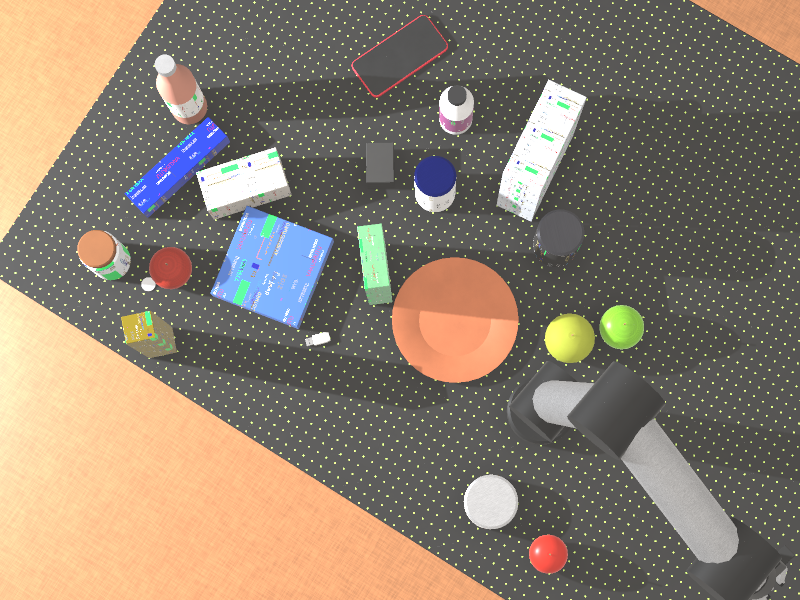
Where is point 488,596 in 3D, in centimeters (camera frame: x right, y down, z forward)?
(18.6, 62.4, 312.5)

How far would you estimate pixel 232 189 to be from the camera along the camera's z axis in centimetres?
237.8

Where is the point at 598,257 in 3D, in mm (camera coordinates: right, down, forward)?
(324, -69, 2420)

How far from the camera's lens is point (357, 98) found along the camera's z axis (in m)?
2.47

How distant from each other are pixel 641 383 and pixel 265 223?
0.84 metres

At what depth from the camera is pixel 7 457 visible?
3.19 m

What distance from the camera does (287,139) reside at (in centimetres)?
246.2

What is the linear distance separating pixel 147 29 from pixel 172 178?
0.900 feet

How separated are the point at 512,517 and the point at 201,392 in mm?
538

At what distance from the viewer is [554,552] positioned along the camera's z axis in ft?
7.53

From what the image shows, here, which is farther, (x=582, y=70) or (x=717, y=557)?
(x=582, y=70)

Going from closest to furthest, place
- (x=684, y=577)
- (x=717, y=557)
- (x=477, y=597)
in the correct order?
(x=717, y=557) → (x=684, y=577) → (x=477, y=597)

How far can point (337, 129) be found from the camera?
2.46m

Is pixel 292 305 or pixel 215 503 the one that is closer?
pixel 292 305

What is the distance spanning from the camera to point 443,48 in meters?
2.47

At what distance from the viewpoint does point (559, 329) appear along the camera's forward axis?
2.33m

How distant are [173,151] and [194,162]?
39mm
